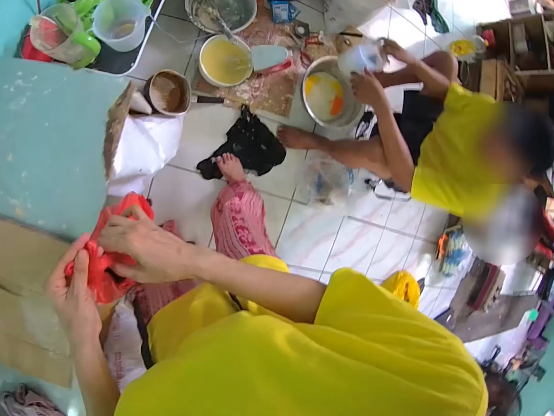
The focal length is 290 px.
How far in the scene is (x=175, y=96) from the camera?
3.298 feet

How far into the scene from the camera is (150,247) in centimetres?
30.9

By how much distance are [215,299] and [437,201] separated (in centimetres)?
69.8

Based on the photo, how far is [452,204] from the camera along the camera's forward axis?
2.485ft

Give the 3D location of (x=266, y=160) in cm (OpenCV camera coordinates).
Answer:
(-4.2, -19.5, 119.1)

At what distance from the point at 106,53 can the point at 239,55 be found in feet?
1.626

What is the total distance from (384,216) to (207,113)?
3.419 ft

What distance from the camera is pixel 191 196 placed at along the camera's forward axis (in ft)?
3.763

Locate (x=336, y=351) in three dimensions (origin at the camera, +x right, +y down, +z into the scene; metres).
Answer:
(0.051, 0.112, 0.206)

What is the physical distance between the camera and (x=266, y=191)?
1207 millimetres

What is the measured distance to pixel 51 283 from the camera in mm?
250

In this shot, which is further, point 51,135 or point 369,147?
point 369,147

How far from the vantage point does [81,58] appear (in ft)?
1.932

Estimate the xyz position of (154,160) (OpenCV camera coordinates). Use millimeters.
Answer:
(-385, -152, 855)

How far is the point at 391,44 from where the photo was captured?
80.4 centimetres

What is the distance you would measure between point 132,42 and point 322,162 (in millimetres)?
873

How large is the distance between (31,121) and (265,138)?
35.75 inches

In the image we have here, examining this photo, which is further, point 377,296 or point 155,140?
point 155,140

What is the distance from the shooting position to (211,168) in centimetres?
113.6

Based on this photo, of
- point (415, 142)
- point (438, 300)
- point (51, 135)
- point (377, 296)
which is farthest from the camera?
point (438, 300)

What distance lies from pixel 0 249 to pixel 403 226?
5.829 ft

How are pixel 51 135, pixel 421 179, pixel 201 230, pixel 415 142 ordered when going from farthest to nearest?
1. pixel 201 230
2. pixel 415 142
3. pixel 421 179
4. pixel 51 135
